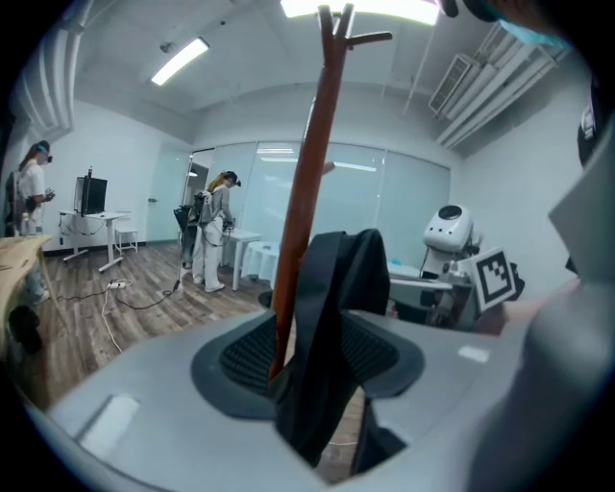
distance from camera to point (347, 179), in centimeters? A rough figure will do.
209
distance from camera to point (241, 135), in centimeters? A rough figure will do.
240
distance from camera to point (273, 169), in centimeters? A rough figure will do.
231
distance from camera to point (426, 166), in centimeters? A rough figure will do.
179
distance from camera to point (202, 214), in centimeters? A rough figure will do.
149
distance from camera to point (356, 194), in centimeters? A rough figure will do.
208
